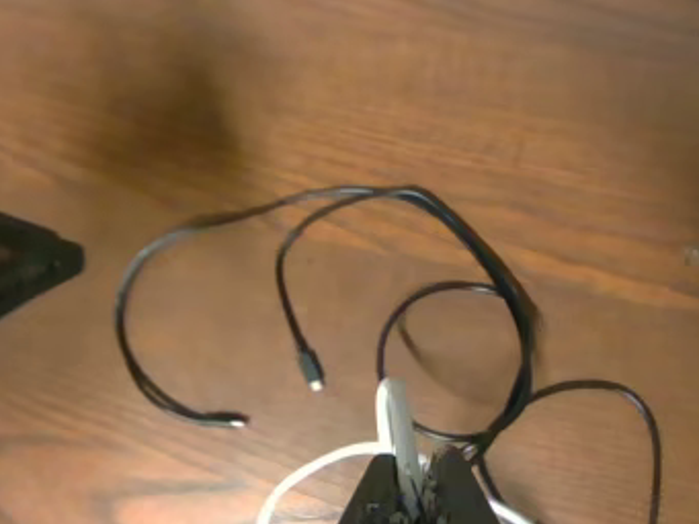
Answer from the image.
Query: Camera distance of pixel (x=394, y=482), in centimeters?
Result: 8.1
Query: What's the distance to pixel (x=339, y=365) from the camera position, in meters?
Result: 0.471
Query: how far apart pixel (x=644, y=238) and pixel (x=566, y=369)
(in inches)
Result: 4.3
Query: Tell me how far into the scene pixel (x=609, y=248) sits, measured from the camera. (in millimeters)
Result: 461
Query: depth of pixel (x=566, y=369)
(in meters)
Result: 0.446
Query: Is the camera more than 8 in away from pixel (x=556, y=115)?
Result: yes
